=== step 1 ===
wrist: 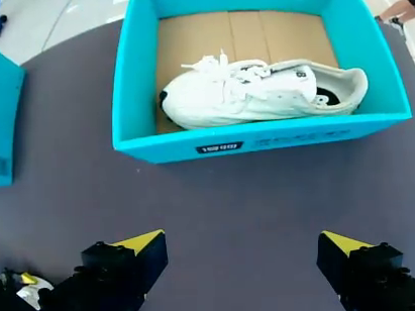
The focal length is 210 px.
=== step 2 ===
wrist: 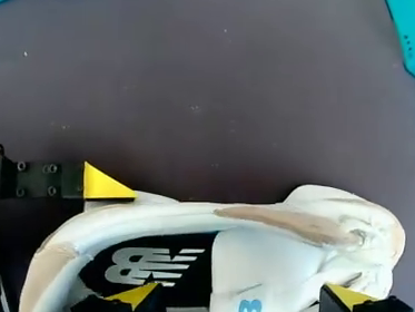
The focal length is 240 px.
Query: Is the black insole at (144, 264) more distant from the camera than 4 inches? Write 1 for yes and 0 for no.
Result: 1
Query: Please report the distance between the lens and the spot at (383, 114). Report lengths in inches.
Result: Approximately 9.2 inches.
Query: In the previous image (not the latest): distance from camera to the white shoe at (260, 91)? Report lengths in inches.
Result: It's 9.5 inches away.
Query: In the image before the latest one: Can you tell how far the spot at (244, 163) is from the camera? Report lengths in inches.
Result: About 12.9 inches from the camera.
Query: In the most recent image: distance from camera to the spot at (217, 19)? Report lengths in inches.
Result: About 7.8 inches.
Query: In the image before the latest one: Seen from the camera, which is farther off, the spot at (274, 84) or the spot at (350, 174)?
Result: The more distant is the spot at (350, 174).
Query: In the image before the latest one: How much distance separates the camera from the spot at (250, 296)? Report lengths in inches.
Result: Maybe 11.7 inches.
